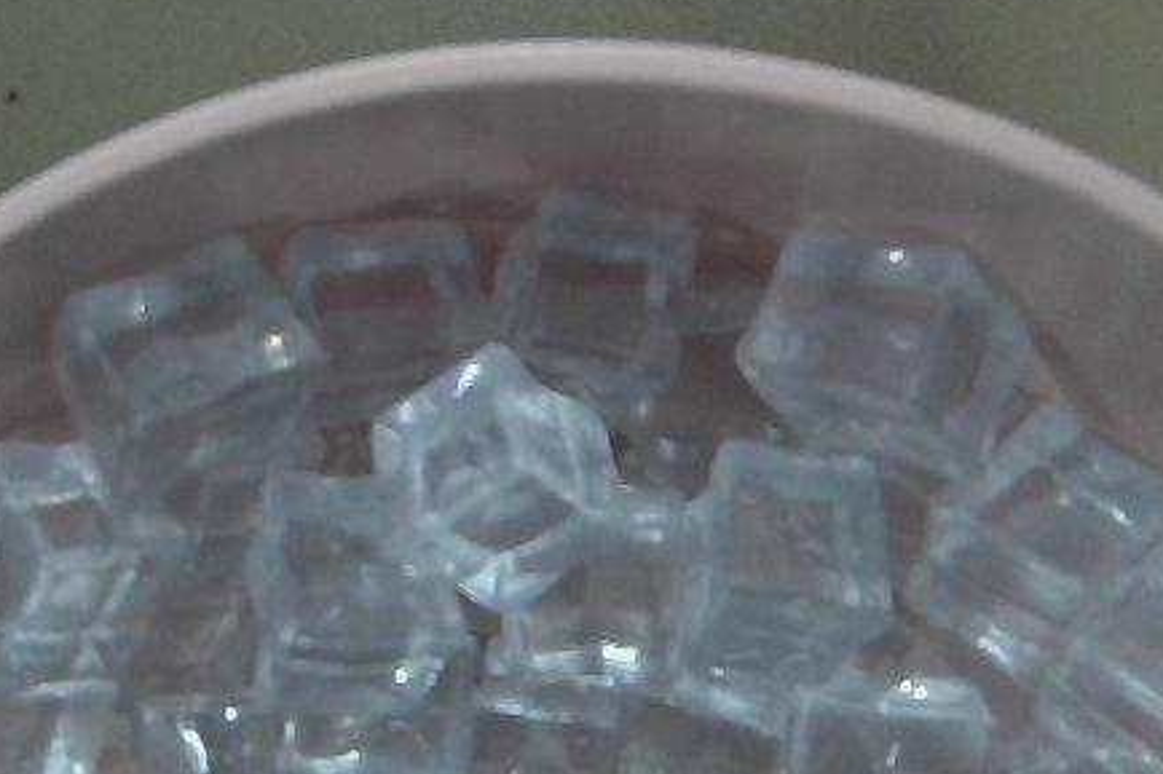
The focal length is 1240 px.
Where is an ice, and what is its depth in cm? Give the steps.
Pixel: (888, 349)
Edges: (755, 319), (1022, 376)
Apparent size = √((1022 - 755)² + (376 - 319)²) = 273 px
Real size ≈ 2.9 cm
Depth = focal length × real size / apparent size = 1240 × 2.9 / 273 = 13.2 cm
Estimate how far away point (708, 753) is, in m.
0.163
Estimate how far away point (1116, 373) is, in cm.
12.6
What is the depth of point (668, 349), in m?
0.150
